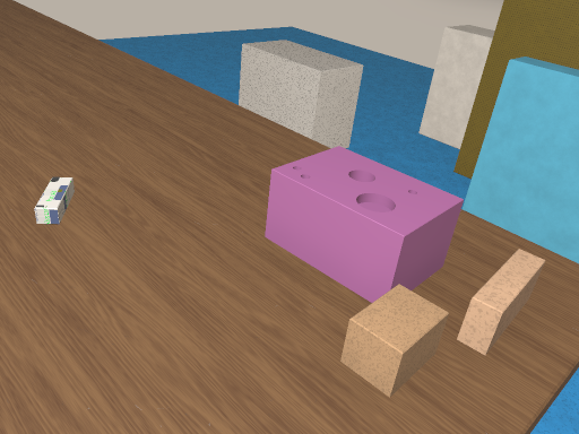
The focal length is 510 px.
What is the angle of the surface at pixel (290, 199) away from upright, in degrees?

0 degrees.

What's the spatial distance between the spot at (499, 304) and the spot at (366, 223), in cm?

11.6 centimetres.

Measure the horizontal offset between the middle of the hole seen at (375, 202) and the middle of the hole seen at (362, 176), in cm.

5.1 centimetres.

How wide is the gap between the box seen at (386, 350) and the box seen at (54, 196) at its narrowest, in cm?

29.8 centimetres.

